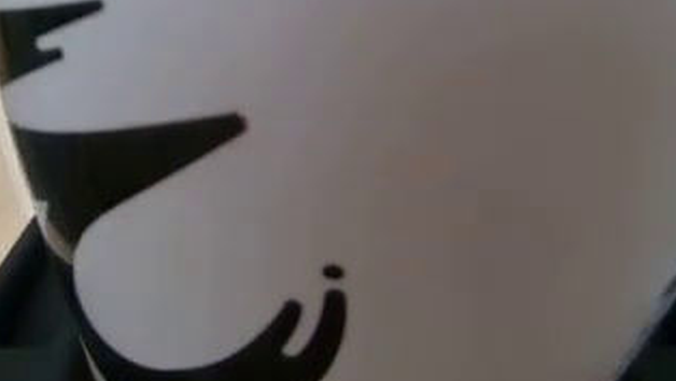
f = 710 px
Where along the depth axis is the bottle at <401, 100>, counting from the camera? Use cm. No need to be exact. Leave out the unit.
5

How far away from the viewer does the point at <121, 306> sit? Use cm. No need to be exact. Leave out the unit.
7

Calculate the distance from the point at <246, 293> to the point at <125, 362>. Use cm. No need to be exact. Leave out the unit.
2

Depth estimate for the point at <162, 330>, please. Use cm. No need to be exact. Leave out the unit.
6

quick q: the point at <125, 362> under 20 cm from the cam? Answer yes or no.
yes

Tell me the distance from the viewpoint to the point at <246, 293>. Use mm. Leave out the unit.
60

